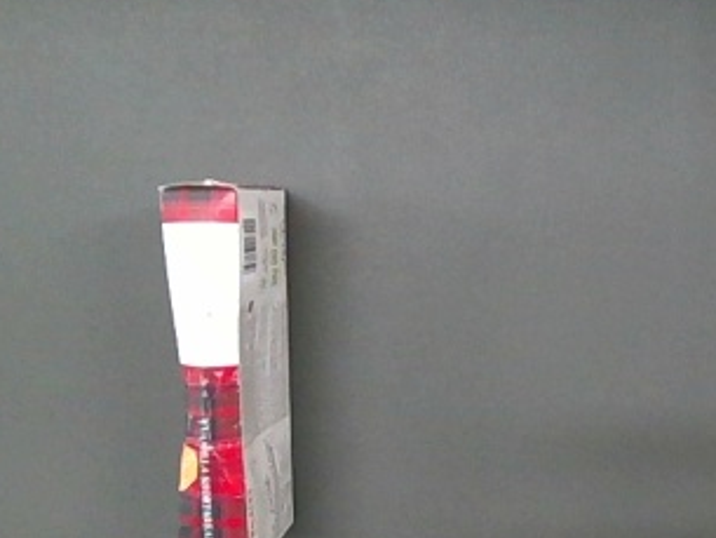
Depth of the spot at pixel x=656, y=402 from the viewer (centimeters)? 52.2 cm
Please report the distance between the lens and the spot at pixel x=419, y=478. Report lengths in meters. 0.550 m
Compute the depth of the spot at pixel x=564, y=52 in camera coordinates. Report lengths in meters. 0.513 m
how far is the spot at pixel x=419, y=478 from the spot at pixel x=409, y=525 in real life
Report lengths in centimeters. 3.1 cm
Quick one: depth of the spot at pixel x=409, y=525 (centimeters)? 55.3 cm
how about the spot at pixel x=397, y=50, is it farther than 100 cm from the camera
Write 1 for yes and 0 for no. 0
